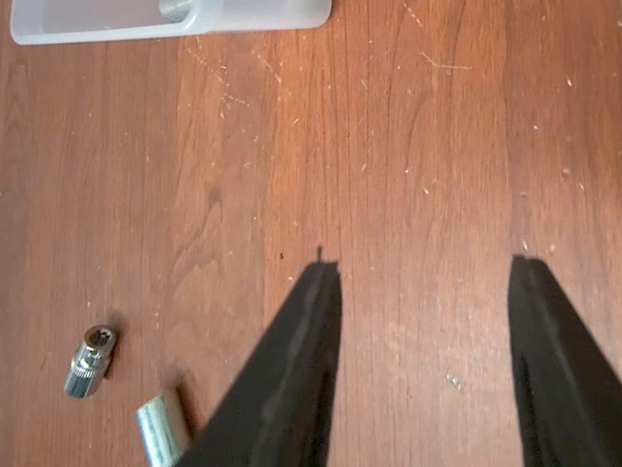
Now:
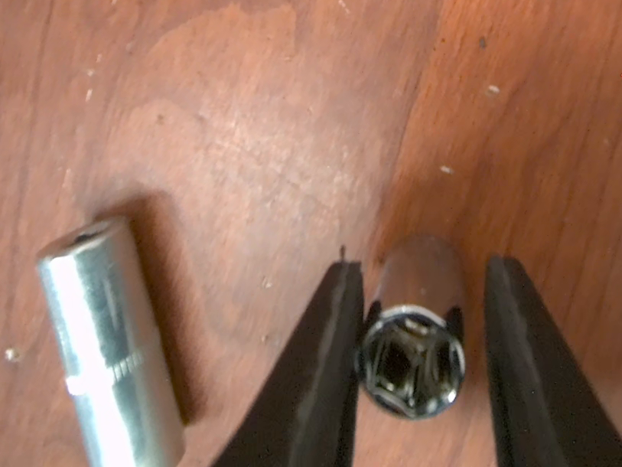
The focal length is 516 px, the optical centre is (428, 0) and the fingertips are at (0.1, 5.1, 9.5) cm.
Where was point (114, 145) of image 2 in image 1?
[168, 349]
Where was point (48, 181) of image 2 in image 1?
[150, 375]
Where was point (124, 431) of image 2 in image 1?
out of view
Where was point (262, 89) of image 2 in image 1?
[212, 305]
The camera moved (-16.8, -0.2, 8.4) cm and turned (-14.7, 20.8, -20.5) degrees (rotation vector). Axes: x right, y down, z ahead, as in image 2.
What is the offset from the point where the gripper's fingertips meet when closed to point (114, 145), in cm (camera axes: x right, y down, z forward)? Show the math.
In image 1: (168, 349)
Lens distortion: small
With the camera's turn undone = (168, 349) rotated by (14.7, -20.8, 20.5) degrees = (-193, 99)
Disparity in x = -193 - 114 = -307 px
Pixels from centre = -193 - 428 = -621 px
Depth = (focal length * move right - pixels from centre * move ahead) / disparity = (516 * (-16.8) - (-621) * 8.4) / (-307) = (-8668.8 - (-5216.4)) / (-307) = -3452.4 / (-307) = 11.2 cm
Right of the camera ~ -6.8 cm
Down from the camera ~ 2.9 cm
From the fingertips = (right, down, depth) - fingertips = (-6.8, 2.9, 11.2) - (0.1, 5.1, 9.5) = (-6.9, -2.2, 1.7) cm
Between the fingers? no
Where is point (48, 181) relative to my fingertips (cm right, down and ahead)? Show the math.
In image 1: (150, 375)
Lens distortion: small
With the camera's turn undone = (150, 375) rotated by (14.7, -20.8, 20.5) degrees = (-228, 121)
Disparity in x = -228 - 48 = -276 px
Pixels from centre = -228 - 428 = -656 px
Depth = (focal length * move right - pixels from centre * move ahead) / disparity = (516 * (-16.8) - (-656) * 8.4) / (-276) = (-8668.8 - (-5510.4)) / (-276) = -3158.4 / (-276) = 11.4 cm
Right of the camera ~ -8.4 cm
Down from the camera ~ 3.7 cm
From the fingertips = (right, down, depth) - fingertips = (-8.4, 3.7, 11.4) - (0.1, 5.1, 9.5) = (-8.5, -1.4, 1.9) cm
Between the fingers? no
